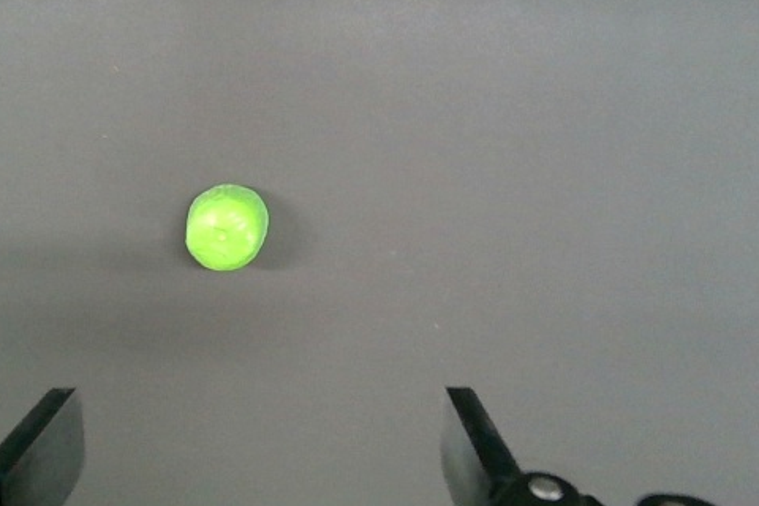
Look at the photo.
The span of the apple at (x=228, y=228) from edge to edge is 7 cm.
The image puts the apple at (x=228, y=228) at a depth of 51 cm.
